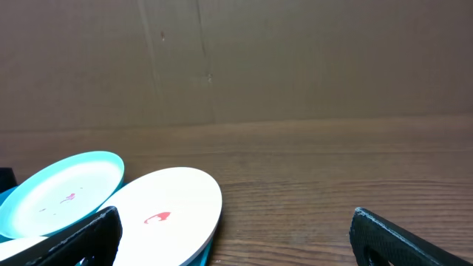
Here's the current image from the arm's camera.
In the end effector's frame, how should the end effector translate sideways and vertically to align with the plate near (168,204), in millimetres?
left: 98, down: 171
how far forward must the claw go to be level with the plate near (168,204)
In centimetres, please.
20.3
